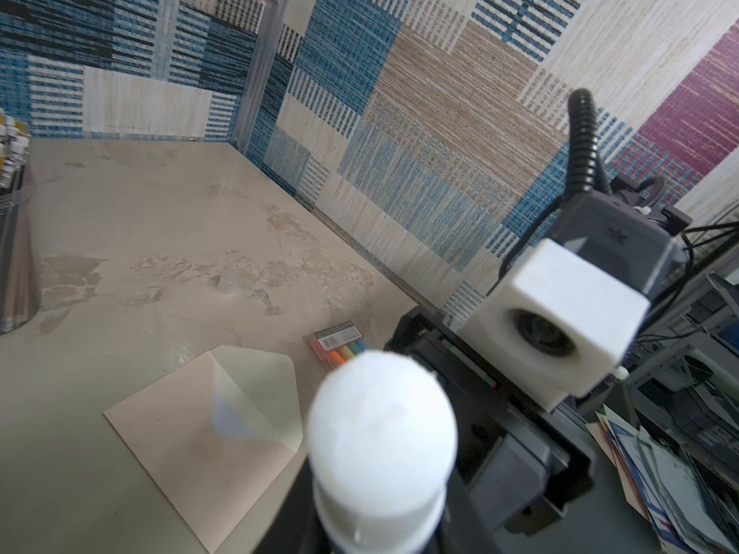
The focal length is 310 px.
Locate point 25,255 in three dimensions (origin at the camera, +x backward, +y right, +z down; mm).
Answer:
(-294, -317, -18)

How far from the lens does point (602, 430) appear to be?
2.226ft

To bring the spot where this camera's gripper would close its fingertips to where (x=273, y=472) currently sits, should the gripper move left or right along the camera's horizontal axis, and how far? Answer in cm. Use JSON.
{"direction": "left", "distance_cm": 10.6}

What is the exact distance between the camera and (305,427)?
1.312 ft

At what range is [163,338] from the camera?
1.275ft

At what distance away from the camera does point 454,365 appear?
0.470 feet

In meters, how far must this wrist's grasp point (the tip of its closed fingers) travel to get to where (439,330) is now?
0.075

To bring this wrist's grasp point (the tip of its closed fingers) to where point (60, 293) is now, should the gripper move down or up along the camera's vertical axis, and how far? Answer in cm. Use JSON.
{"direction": "up", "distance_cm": 3.0}

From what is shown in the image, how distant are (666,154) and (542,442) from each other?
641mm

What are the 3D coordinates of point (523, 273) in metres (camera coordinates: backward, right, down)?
(-0.084, 0.043, -0.001)

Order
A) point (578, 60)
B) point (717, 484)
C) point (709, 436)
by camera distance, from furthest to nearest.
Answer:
1. point (709, 436)
2. point (717, 484)
3. point (578, 60)

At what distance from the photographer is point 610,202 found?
0.291 feet

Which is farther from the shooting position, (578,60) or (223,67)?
(223,67)

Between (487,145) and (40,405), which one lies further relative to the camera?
(487,145)

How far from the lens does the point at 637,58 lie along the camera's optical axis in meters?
0.490

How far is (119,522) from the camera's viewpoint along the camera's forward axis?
266 mm

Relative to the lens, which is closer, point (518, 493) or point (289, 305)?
point (518, 493)

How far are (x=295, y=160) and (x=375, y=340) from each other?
52.6cm

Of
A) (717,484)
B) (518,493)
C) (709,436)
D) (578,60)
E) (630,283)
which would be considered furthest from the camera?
(709,436)

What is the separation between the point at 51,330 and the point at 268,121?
67.5 cm

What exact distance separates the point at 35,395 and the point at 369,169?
65.4 cm

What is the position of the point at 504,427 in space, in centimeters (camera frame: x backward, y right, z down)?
(-12.6, 5.5, 5.7)

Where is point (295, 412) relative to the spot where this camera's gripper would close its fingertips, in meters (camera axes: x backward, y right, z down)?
(-0.311, -0.096, 0.114)

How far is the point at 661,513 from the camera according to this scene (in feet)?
1.865

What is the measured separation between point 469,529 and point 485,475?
0.062 m

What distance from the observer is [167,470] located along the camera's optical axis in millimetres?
304

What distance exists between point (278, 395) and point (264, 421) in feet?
0.121
